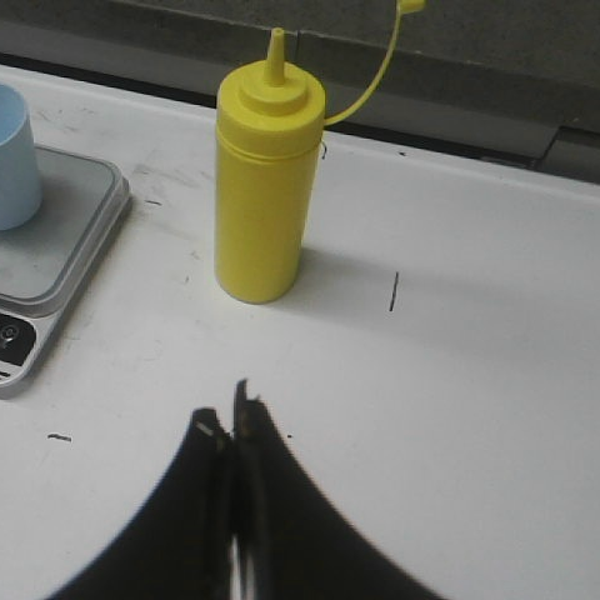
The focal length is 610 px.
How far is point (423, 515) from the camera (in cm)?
37.0
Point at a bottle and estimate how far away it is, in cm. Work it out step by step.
Pixel: (269, 124)
Opposite edges: (216, 162), (315, 168)
Size in pixels = √((315 − 216)² + (168 − 162)²) = 99 px
Actual size ≈ 5.8 cm
Depth = focal length × actual size ÷ size in pixels = 610 × 5.8 ÷ 99 = 35.7 cm
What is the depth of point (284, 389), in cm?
41.9
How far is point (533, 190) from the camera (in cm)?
53.2
